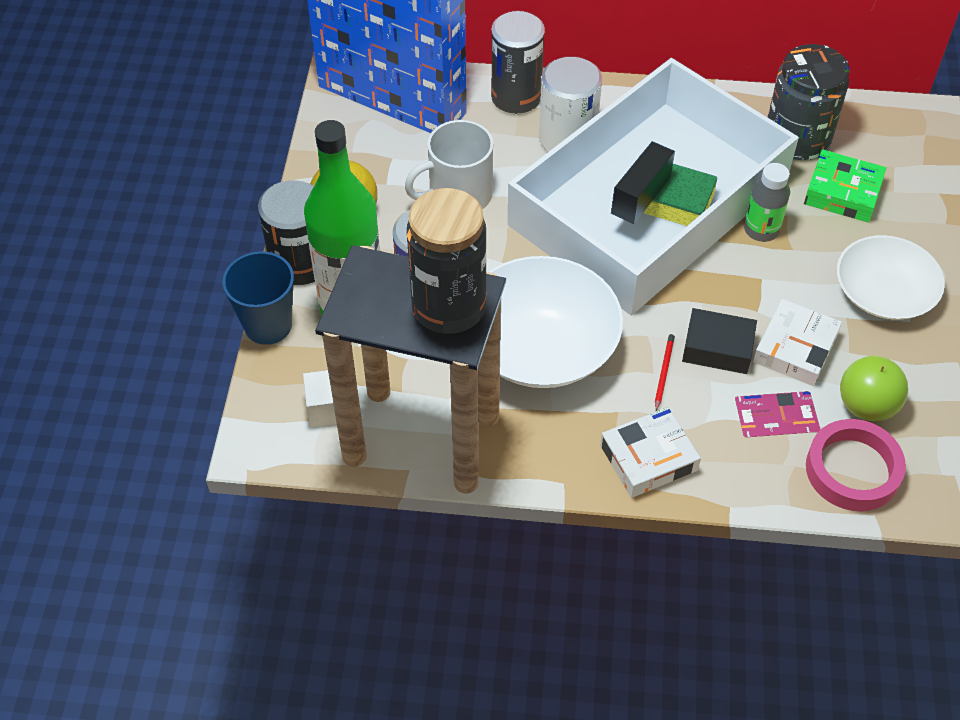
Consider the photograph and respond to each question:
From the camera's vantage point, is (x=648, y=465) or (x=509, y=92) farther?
(x=509, y=92)

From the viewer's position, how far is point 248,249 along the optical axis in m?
2.512

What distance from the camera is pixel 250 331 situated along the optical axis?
5.035 feet

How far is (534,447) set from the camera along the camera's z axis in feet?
4.840

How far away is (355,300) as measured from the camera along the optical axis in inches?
50.81

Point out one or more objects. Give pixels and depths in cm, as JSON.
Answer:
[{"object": "box", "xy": [797, 342], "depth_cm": 152.4}]

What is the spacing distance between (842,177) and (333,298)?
714 millimetres

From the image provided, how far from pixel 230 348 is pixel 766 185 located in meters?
1.130

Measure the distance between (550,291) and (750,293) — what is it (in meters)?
0.238

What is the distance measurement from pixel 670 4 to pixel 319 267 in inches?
29.16

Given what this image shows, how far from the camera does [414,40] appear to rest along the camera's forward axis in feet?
5.354

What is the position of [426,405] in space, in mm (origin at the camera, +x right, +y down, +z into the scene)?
(-60, 51, 1507)

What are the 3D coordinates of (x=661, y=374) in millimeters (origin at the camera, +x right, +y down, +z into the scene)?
(204, 16, 1522)

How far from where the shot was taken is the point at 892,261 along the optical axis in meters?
1.615

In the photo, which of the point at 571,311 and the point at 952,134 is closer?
the point at 571,311

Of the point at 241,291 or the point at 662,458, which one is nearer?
the point at 662,458

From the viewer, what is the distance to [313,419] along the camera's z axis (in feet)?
4.847

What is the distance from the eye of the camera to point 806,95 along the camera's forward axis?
163.3 cm
